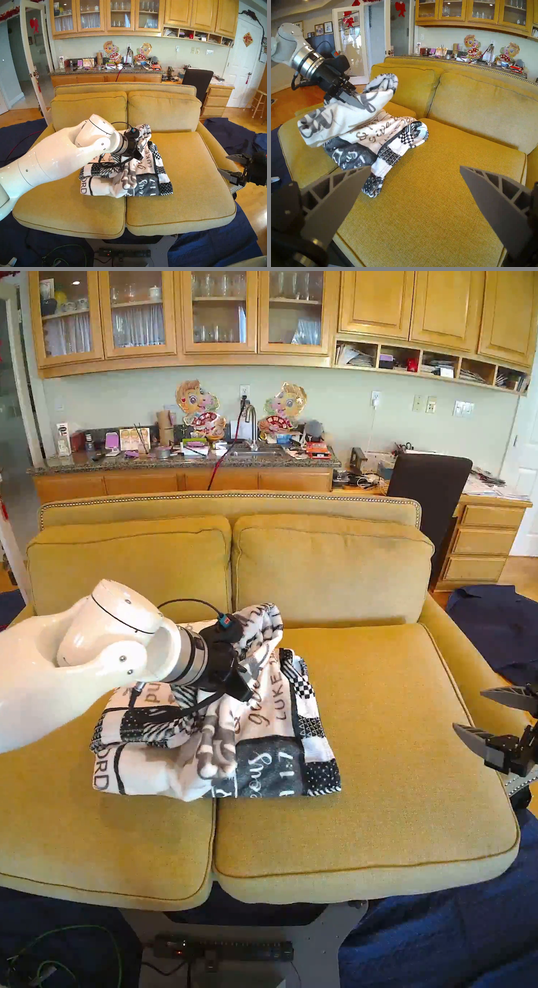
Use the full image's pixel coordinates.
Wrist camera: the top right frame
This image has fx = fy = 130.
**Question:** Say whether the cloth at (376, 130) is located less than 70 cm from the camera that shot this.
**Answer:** Yes.

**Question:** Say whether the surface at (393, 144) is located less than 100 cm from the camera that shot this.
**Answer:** Yes.

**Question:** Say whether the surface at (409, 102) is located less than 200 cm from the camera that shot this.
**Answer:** Yes.

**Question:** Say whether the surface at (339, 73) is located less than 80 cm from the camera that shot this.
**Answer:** Yes.

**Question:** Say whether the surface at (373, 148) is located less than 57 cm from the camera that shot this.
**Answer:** Yes.

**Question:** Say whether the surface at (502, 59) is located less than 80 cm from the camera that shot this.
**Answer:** No.

